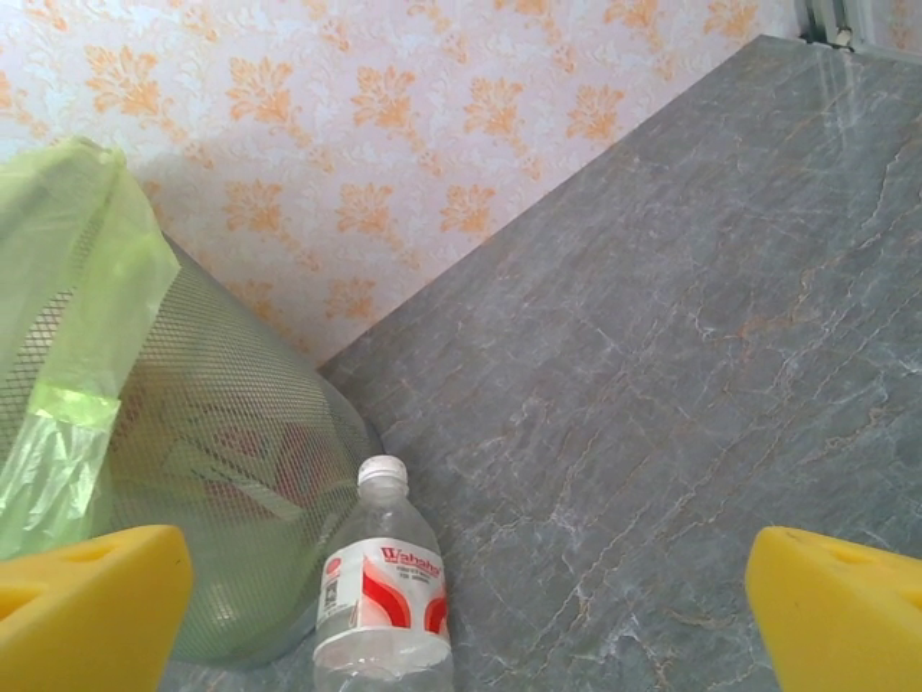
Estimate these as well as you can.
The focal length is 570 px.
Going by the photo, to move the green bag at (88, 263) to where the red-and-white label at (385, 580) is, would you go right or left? Right
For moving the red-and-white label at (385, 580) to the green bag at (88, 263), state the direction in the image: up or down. Up
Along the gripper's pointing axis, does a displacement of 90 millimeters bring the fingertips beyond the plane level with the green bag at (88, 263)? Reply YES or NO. NO
